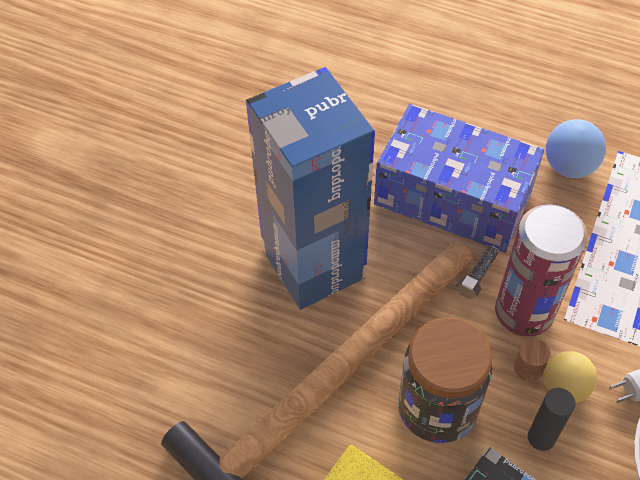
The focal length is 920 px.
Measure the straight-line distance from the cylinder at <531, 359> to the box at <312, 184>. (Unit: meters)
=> about 0.245 meters
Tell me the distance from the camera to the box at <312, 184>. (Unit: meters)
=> about 0.684 meters
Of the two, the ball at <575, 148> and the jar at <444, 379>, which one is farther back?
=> the ball
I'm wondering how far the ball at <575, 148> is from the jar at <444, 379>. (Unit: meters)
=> about 0.305 meters
